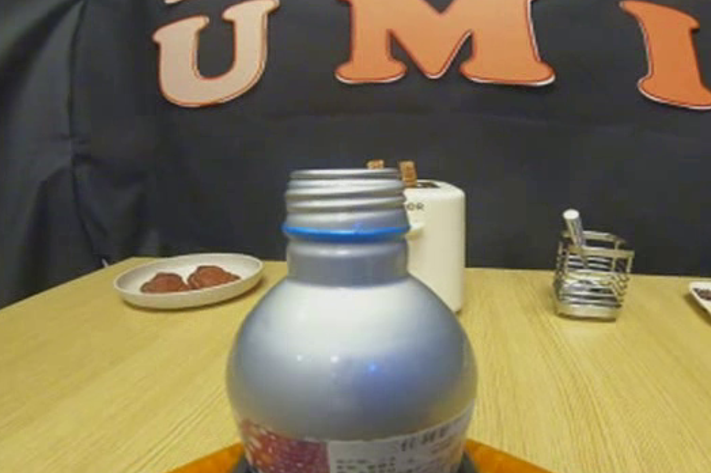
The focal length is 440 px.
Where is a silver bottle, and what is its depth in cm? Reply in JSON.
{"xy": [351, 362], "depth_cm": 9.6}
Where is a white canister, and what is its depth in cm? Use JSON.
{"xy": [430, 199], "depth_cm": 46.1}
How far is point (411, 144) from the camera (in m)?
0.716
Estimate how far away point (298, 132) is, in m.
0.767
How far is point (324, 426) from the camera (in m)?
0.096
